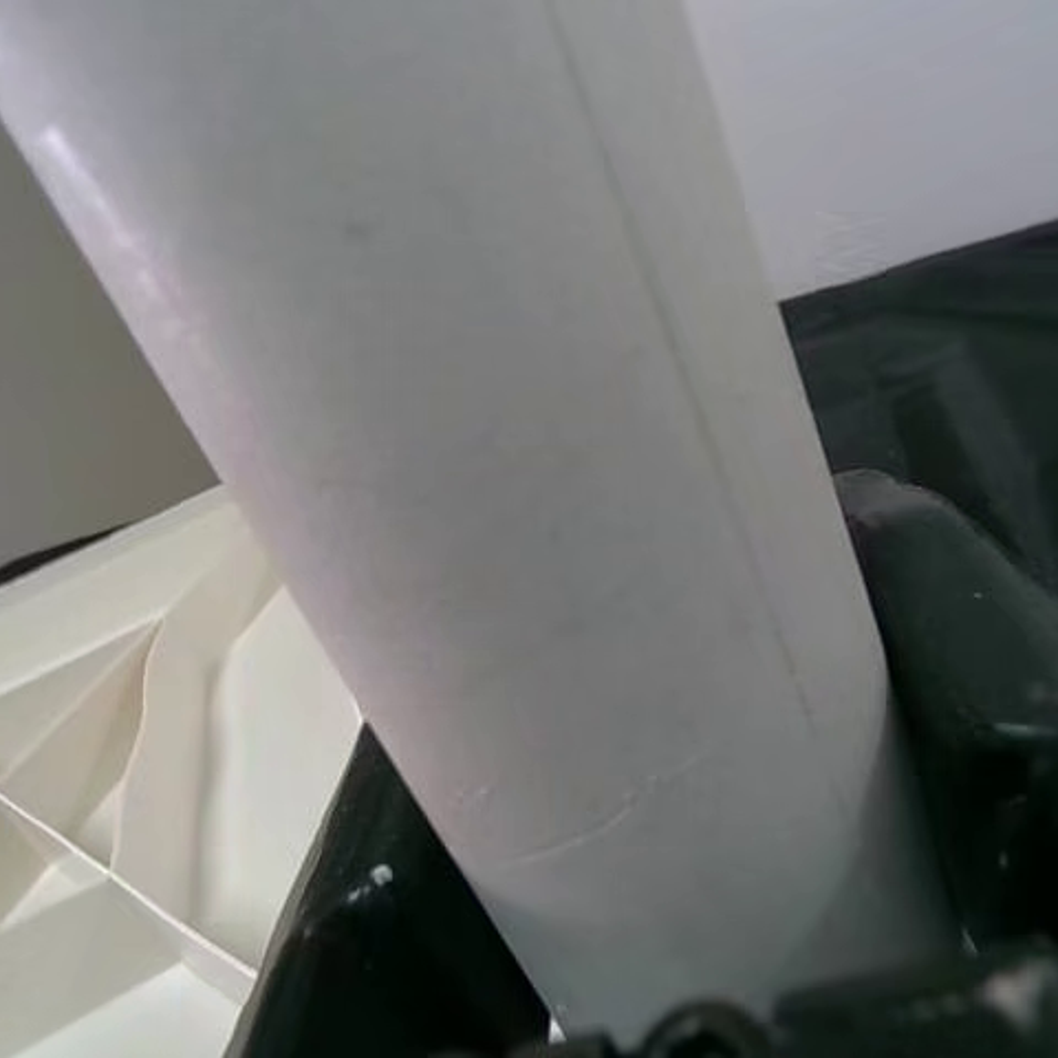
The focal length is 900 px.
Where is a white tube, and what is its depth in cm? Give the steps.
Position in the image: (424, 258)
Opposite edges: (280, 566), (758, 275)
Apparent size = sqrt((758 - 280)^2 + (566 - 275)^2) = 560 px
Real size: about 4.0 cm
Depth = focal length * real size / apparent size = 900 * 4.0 / 560 = 6.4 cm
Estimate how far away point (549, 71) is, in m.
0.061
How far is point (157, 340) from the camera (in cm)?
6.6
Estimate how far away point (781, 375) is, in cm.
6.3
